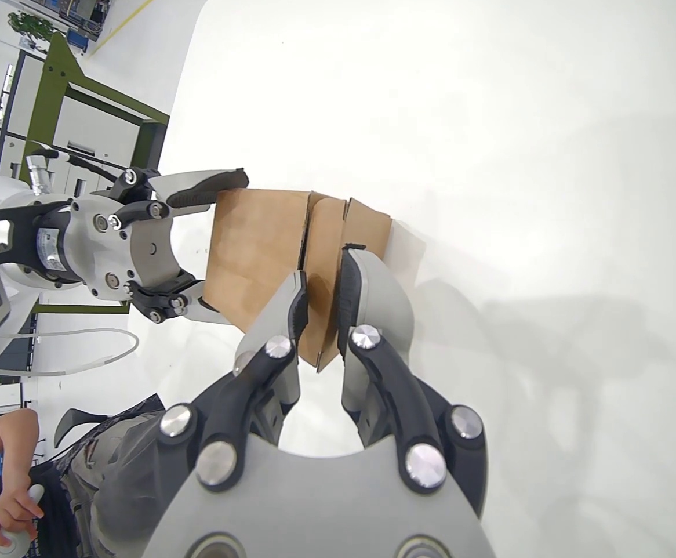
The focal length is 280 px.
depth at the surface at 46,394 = 3677 millimeters
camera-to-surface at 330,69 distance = 233 millimeters
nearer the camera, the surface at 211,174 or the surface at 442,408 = the surface at 442,408
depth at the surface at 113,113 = 881 millimeters
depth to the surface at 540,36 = 142 millimeters
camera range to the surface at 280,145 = 267 millimeters
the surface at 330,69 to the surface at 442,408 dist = 271 millimeters
